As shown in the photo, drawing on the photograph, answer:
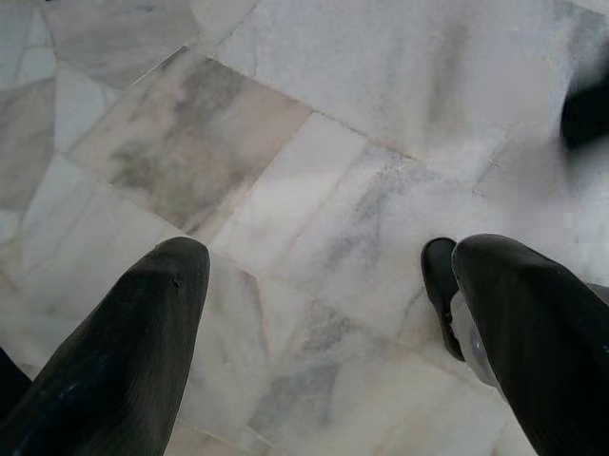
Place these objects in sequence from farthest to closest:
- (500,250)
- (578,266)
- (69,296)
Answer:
(69,296) → (578,266) → (500,250)

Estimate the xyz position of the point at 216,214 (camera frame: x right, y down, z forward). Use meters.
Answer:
(-0.166, -0.025, 0.688)

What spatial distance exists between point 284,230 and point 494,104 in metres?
0.39

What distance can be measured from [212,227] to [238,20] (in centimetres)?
38.0

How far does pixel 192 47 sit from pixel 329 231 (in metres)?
0.43

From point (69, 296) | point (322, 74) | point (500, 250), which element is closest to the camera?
point (500, 250)

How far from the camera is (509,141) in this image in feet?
1.96

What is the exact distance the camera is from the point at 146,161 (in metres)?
0.73

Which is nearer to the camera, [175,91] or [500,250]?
[500,250]

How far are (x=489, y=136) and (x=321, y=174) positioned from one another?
271 millimetres

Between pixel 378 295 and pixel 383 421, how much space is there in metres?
0.20

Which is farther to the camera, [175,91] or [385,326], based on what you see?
[175,91]

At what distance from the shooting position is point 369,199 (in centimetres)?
63.2

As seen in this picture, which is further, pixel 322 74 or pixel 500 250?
pixel 322 74

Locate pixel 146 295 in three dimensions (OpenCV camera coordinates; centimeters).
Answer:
(-2.9, 1.2, 6.7)

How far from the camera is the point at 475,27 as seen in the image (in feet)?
2.02

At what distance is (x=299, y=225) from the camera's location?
65.4 centimetres

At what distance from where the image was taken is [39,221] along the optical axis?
31.22 inches

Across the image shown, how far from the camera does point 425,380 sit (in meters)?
0.60

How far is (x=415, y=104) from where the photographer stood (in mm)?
626

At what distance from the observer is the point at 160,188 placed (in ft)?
2.35

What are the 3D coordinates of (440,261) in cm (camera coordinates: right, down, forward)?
(19.5, 5.0, 58.2)

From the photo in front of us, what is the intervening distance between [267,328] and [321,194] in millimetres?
244
